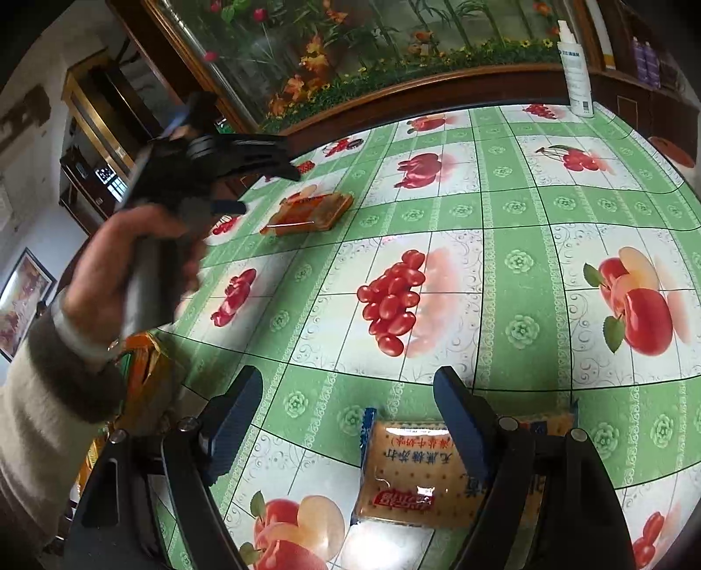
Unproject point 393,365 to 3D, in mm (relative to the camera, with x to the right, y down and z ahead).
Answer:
(29, 44, 165)

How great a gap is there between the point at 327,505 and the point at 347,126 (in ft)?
4.185

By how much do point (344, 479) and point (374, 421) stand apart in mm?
43

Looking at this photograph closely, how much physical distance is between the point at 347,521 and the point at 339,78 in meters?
1.363

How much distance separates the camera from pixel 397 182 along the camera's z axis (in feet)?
0.995

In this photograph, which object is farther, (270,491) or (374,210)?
(374,210)

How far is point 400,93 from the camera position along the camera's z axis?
84.7cm

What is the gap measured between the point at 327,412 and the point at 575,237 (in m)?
0.224

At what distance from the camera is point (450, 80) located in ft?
2.411

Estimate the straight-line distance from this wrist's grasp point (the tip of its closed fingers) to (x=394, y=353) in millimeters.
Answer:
50

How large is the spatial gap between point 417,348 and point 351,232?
15.4cm

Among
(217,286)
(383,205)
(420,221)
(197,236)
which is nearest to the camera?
(197,236)

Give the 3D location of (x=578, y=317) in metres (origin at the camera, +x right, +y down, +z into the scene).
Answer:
(0.141, 0.013, 0.120)

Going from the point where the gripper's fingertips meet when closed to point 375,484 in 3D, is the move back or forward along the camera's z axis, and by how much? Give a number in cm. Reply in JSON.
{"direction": "back", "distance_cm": 2.0}

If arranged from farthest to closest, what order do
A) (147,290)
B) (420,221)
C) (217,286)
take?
(217,286) → (420,221) → (147,290)

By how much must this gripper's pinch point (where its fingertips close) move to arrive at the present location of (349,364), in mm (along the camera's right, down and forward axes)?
(1, 10, 51)

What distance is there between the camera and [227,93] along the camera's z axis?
1019 millimetres

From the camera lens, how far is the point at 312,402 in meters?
0.174

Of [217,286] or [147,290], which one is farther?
[217,286]

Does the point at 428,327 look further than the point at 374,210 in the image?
No

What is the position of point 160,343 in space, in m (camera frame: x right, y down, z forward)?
(-0.259, 0.065, 0.306)

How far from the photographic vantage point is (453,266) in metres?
0.190

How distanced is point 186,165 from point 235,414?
0.161 m

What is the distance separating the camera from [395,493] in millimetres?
102

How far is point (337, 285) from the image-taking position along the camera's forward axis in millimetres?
235

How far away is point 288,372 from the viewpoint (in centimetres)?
20.1

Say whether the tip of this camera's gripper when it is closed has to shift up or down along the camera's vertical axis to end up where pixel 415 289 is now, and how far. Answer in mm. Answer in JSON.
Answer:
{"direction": "up", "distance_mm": 41}
